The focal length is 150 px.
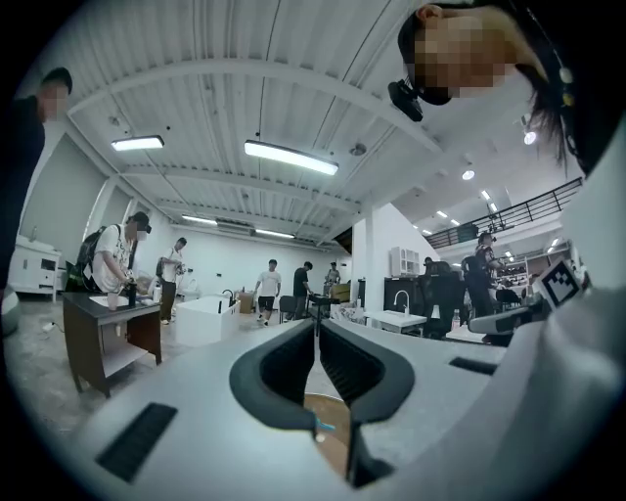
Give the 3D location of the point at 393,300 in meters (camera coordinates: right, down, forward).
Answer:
(1.185, 0.807, 2.000)

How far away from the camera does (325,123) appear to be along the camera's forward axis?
1395 millimetres

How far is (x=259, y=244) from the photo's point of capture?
483.8cm

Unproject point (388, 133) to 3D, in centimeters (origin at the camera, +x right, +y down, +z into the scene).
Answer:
(87.9, -135.9, 139.2)

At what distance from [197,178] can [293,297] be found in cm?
312.7

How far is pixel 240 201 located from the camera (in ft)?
10.541

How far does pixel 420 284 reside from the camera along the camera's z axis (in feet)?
5.175

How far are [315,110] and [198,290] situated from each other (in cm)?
542.0

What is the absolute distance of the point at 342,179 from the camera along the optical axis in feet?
7.695

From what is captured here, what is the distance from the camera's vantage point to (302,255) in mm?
5236

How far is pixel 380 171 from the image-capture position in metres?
2.051

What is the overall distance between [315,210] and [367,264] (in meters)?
1.807

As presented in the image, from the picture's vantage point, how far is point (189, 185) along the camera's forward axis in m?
2.497

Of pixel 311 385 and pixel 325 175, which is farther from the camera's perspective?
pixel 325 175

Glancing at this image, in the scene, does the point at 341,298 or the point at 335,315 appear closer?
the point at 335,315

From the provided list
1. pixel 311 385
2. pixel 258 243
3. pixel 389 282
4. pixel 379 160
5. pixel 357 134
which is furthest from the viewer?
pixel 258 243

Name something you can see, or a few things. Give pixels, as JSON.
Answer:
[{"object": "tabletop", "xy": [332, 446]}]

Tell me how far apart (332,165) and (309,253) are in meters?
3.911
